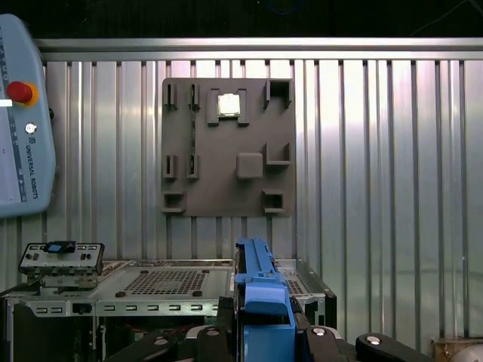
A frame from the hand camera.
how wide would u say the small processor chip is
Use mm. Leave out the unit.

32

Guess how far the small processor chip is from the lens. Use mm. Leave out the unit.

455

